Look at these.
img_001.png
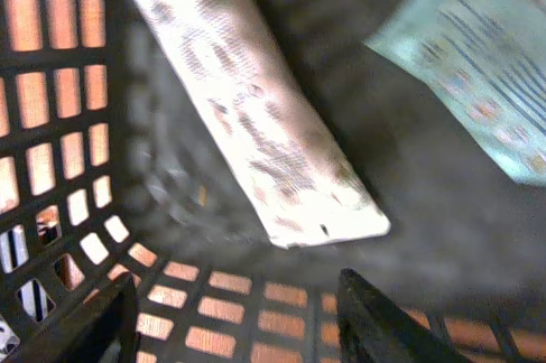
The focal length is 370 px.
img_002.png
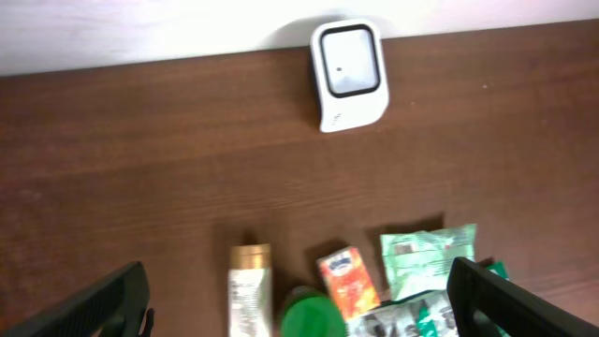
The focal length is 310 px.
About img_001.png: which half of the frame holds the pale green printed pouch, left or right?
right
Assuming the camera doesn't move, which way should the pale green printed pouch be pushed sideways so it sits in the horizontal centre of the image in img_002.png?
left
